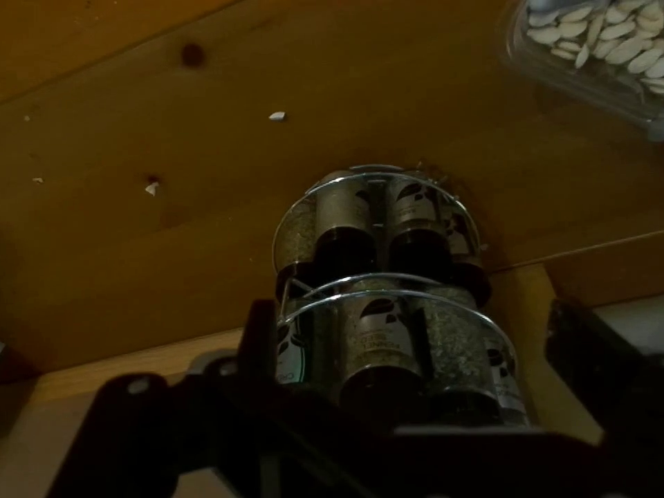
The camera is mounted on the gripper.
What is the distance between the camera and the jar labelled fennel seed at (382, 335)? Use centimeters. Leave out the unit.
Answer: 25.7
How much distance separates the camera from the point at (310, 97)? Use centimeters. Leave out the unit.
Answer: 39.1
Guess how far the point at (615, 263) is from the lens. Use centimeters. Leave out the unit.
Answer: 47.7
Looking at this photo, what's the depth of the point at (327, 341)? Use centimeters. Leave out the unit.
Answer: 28.0
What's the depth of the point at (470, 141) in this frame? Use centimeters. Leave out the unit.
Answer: 40.8
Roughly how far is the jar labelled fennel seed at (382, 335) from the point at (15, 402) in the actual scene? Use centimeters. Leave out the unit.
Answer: 58.0
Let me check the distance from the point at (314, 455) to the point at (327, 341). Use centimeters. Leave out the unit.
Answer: 19.9
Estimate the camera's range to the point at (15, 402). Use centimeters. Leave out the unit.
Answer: 62.6
